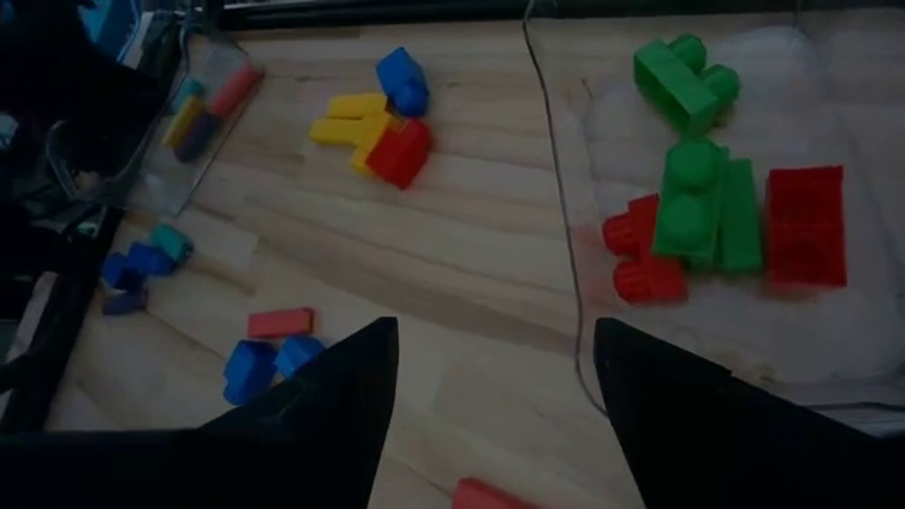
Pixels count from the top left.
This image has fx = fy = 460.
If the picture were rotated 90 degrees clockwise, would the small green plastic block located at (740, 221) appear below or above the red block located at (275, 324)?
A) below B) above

A)

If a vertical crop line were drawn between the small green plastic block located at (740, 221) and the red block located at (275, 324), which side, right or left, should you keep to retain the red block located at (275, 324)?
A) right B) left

B)

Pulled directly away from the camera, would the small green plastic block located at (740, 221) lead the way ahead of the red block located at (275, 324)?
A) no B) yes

A)

